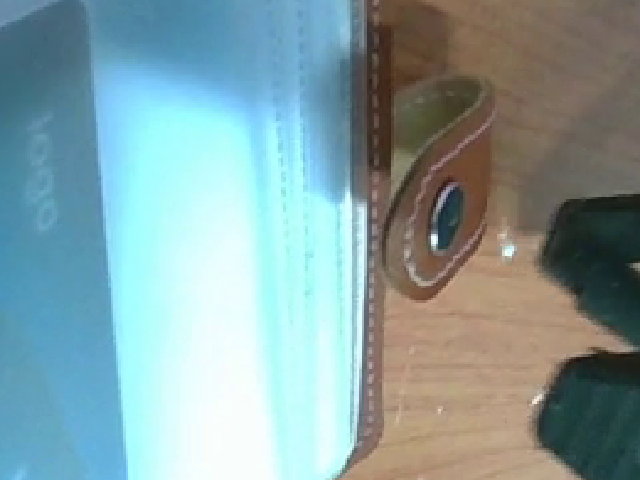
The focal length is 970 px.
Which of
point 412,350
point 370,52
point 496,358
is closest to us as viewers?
point 370,52

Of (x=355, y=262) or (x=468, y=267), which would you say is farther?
(x=468, y=267)

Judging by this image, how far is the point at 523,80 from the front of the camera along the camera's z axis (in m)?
0.165

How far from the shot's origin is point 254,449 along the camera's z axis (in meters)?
0.133

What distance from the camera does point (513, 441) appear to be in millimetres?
218

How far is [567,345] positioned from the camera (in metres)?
0.217

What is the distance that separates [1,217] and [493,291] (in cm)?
11.9

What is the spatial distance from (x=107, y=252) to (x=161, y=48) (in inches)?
0.85

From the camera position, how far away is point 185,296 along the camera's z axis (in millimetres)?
111

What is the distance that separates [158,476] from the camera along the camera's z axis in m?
0.119

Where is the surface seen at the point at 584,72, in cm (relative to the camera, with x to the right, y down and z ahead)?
(4.8, -3.1, 17.8)

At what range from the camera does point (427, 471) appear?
19.6 cm

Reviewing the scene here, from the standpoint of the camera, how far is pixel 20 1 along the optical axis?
82 mm

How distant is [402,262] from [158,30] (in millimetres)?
51

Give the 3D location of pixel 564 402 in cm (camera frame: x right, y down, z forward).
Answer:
(3.4, 2.3, 13.9)

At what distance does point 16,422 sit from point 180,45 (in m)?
0.041

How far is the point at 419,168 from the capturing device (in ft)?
0.420

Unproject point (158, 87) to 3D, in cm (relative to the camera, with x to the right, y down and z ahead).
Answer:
(-1.7, -1.6, 9.7)

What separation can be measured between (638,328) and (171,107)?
11.4cm

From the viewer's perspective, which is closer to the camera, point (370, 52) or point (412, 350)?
point (370, 52)

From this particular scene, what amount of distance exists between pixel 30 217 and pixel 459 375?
118mm

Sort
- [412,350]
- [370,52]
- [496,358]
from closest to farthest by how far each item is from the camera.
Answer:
1. [370,52]
2. [412,350]
3. [496,358]
